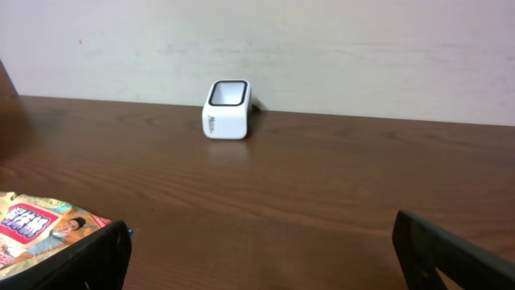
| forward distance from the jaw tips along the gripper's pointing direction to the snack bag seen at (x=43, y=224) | 156 millimeters. |
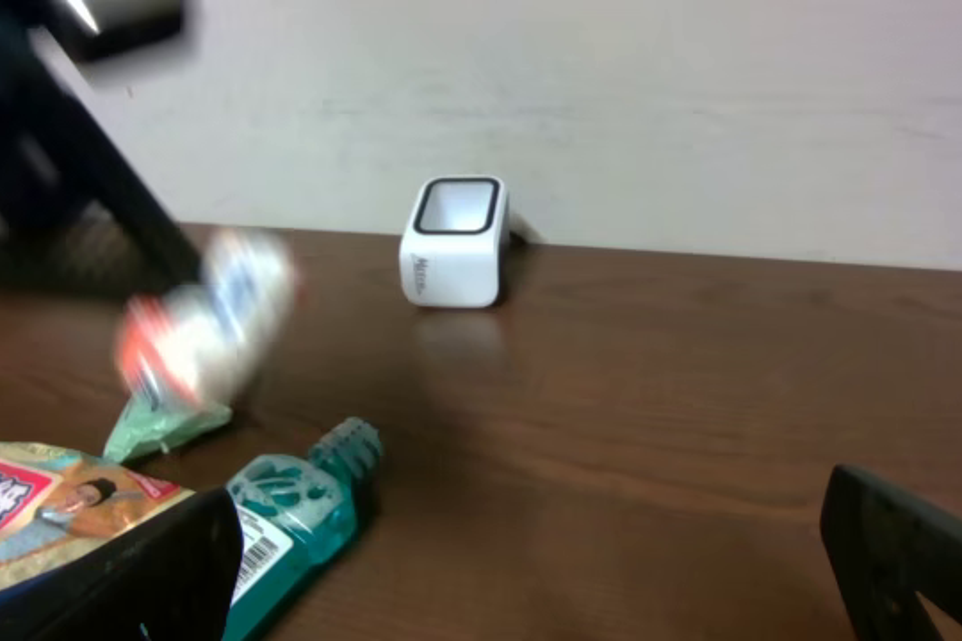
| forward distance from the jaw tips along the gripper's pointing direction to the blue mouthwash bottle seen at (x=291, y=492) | 149 millimeters. |
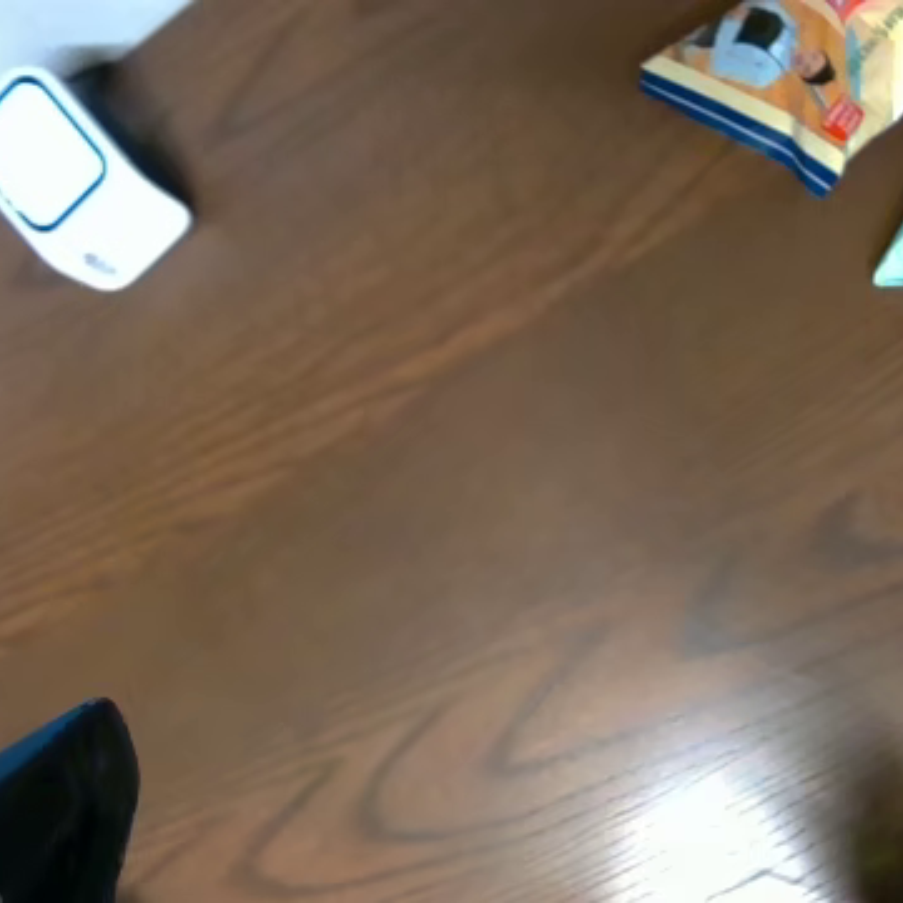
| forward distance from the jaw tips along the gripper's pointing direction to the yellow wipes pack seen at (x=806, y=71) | 379 millimeters. |
